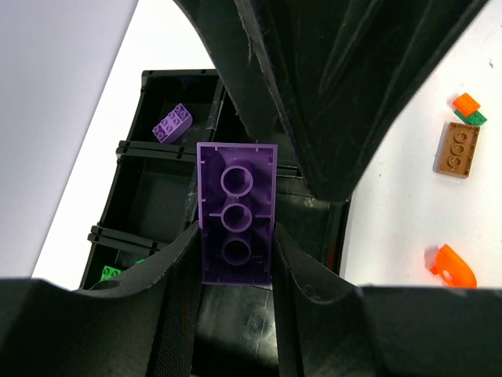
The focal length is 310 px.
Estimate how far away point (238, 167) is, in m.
0.125
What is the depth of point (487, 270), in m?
0.327
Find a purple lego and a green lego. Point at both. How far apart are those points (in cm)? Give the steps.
Purple lego: pixel (236, 173), depth ~ 13.3 cm
Green lego: pixel (108, 270), depth ~ 44.1 cm
Offset across the image ~ 23.4 cm
Depth offset = 44.1 - 13.3 = 30.8 cm
Distance = sqrt(offset across the image**2 + depth offset**2) = sqrt(23.4**2 + 30.8**2) = 38.7 cm
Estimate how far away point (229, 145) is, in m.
0.128
